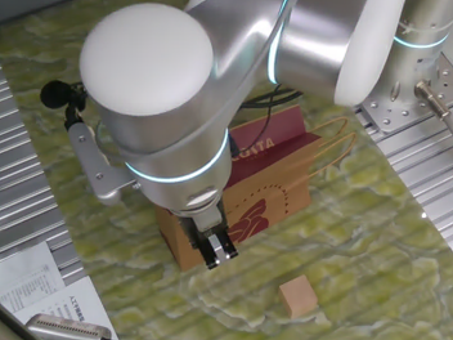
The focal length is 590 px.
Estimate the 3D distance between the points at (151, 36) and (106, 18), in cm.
3.4
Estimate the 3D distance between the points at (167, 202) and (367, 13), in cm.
25.2
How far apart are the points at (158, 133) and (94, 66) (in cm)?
7.5
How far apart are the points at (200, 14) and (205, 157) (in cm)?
13.9
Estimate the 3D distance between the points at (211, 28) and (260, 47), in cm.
6.3
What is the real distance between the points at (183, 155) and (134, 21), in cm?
12.5
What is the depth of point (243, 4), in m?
0.450
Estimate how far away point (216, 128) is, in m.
0.485
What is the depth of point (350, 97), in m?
0.488
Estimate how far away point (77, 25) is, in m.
0.391
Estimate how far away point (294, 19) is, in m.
0.465
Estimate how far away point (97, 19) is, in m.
0.389
